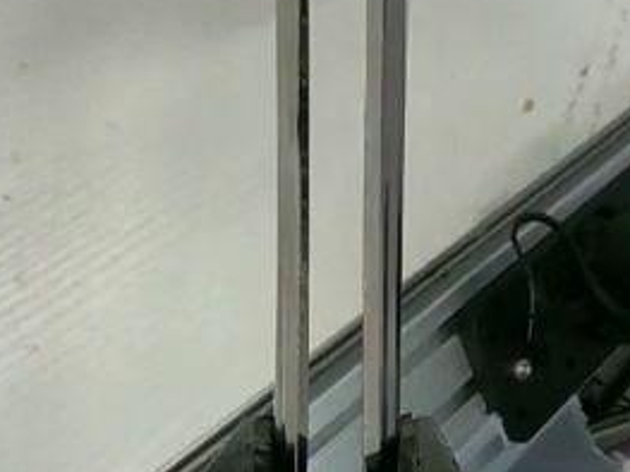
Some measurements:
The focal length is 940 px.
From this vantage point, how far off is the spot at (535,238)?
42.1 cm.
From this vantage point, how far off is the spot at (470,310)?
39.0 cm.
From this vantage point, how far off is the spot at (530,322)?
40.8 cm.
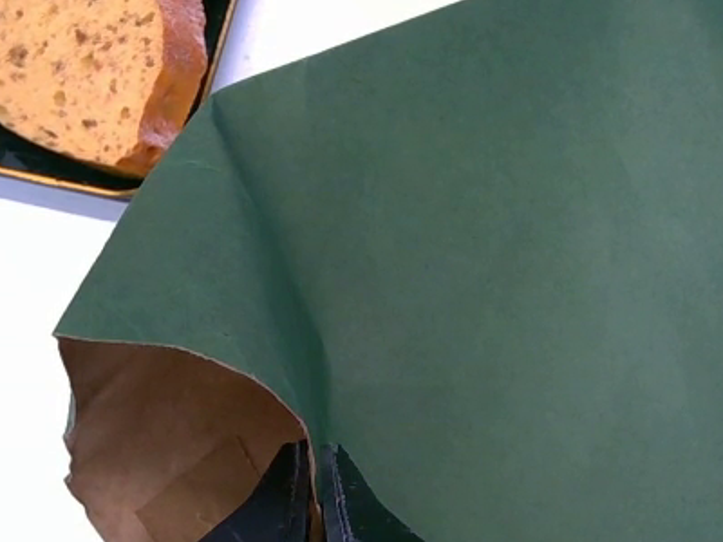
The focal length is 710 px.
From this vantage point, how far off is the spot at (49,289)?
30.0 cm.
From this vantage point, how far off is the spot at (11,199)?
31.2 cm.
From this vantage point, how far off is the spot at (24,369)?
28.7 cm.
